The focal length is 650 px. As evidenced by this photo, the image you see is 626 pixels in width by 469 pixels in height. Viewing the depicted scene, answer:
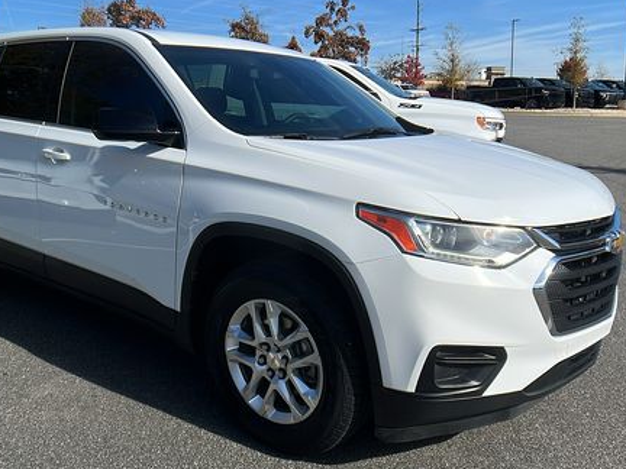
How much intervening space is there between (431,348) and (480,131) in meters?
8.22

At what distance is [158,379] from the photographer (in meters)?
3.57

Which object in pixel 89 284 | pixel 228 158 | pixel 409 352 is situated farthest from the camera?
pixel 89 284

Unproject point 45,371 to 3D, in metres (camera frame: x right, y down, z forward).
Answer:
(-1.53, 0.78, 3.63)

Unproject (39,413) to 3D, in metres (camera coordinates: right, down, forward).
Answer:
(-1.36, 0.89, 3.16)

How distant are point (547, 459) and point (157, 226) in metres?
2.07

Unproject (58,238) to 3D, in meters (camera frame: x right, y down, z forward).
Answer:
(-1.46, 0.02, 3.64)

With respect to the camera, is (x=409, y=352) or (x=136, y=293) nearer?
(x=409, y=352)

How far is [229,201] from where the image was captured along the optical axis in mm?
2812

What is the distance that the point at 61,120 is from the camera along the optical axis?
12.2 ft

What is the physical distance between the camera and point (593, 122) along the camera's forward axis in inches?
1133

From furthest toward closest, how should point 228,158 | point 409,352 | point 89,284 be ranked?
point 89,284, point 228,158, point 409,352

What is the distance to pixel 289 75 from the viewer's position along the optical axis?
3844 mm

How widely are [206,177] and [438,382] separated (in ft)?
4.42

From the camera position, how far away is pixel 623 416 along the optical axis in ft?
10.7

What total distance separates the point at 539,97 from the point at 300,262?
3953 cm

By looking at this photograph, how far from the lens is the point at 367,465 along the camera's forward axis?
9.19 ft

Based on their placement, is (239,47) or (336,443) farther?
(239,47)

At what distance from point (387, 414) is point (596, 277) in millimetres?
1083

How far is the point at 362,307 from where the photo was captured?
2.48 metres

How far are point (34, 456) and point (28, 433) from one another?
0.22 metres

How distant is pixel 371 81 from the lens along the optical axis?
34.6 feet
